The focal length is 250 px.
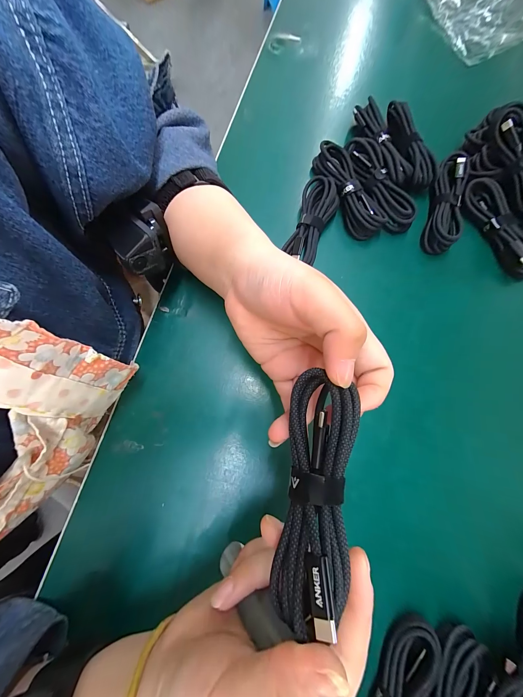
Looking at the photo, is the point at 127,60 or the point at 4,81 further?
the point at 127,60

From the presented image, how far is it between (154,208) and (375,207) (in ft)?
0.70

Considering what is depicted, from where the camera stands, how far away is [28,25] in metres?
0.11

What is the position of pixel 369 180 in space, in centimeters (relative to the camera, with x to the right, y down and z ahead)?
(11.6, -18.0, 26.6)

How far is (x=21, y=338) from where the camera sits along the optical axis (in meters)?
0.12

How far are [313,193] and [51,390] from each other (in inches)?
11.34

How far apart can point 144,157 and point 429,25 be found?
0.48m

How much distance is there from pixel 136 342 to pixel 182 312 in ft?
0.17

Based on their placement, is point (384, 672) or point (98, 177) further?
point (384, 672)

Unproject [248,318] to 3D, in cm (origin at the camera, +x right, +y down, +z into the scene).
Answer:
(-0.8, -1.9, 15.9)

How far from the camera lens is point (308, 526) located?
109 millimetres

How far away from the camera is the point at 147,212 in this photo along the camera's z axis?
18.1 centimetres

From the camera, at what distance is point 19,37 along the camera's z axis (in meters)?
0.11

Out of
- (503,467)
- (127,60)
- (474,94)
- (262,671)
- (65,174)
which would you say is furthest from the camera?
(474,94)

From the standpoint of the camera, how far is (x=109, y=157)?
14.3cm

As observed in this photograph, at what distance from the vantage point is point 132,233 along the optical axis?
17.5 cm

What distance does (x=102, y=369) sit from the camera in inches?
6.78

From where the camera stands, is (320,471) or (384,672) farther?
(384,672)

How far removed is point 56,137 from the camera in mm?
125

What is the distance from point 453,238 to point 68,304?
33.1cm

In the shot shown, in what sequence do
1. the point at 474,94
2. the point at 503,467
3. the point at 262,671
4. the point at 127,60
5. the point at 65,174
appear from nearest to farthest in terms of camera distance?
1. the point at 262,671
2. the point at 65,174
3. the point at 127,60
4. the point at 503,467
5. the point at 474,94

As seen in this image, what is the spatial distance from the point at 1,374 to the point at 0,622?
7.50 inches

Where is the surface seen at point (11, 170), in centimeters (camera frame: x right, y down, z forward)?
(-11.9, -8.5, 11.8)
